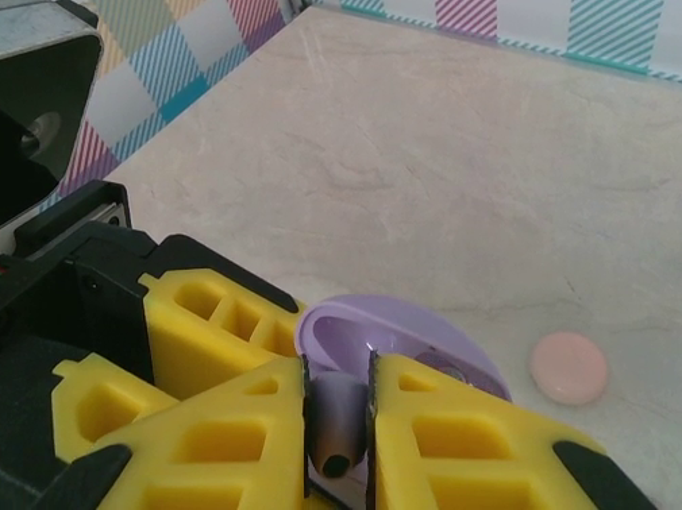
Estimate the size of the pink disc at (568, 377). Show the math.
Real size ≈ 4.9 cm
Edge pixels: (568, 332), (568, 405)
Size in the image = 405 - 332 = 73 px
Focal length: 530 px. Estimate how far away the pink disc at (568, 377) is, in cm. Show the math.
Depth = focal length · real size / size in the image = 530 · 4.9 / 73 = 35.6 cm
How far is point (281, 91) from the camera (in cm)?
68.1
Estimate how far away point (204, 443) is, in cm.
7.0
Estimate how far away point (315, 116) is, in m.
0.631
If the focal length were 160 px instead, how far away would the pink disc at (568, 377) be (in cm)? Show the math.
Depth = focal length · real size / size in the image = 160 · 4.9 / 73 = 10.7 cm
